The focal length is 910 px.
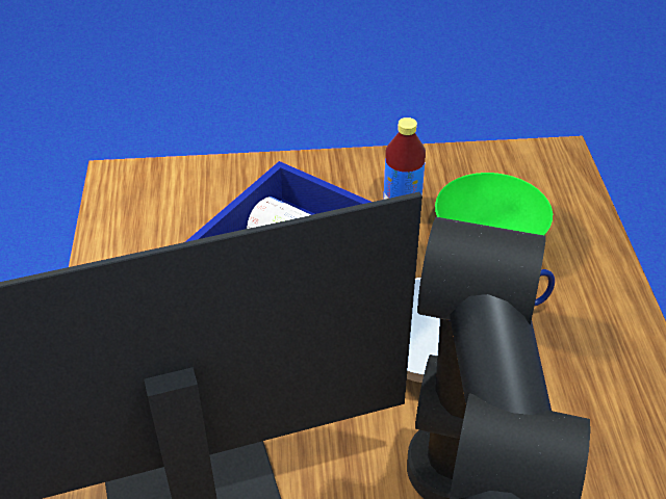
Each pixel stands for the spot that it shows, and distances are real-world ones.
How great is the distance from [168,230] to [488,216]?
56.1 cm

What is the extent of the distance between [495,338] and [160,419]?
1.351 feet

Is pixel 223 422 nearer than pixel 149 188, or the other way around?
pixel 223 422

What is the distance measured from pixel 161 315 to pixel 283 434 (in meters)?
0.291

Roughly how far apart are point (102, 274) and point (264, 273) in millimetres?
168

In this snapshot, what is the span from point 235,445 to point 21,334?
0.344 m

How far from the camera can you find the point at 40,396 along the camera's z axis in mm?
969

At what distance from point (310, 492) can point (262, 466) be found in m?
0.074

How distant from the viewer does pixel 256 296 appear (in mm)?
968

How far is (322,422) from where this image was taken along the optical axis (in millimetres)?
1163

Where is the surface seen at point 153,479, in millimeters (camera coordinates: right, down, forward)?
(-241, 309, 1216)

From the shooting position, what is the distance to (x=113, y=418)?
103.1cm

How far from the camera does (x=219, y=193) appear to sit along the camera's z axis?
1655mm

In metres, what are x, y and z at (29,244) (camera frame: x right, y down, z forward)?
(-0.937, -0.014, 2.790)

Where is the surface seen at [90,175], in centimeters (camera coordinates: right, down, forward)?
(-45.5, -13.9, 169.6)

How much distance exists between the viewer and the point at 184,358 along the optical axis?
99.9 cm

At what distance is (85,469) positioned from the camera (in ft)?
3.536

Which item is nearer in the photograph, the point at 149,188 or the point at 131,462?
the point at 131,462

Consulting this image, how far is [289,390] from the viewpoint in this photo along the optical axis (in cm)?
109.6

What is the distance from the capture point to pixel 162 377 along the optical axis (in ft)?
3.281
